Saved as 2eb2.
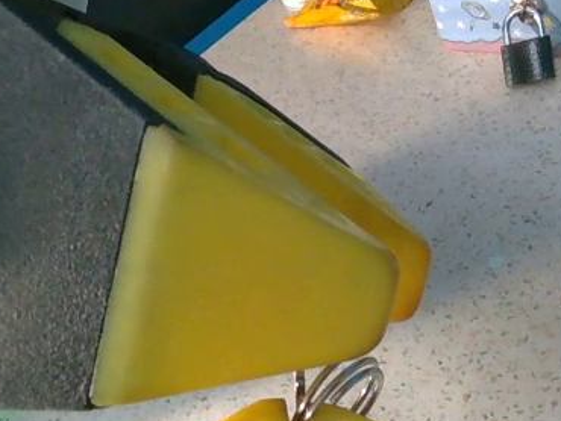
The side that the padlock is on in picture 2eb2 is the right.
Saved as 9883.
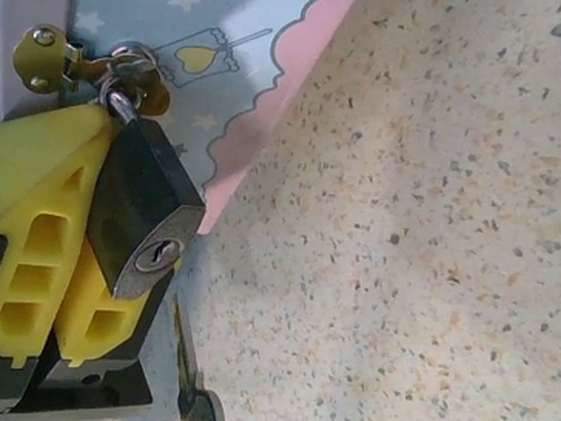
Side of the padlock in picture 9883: left.
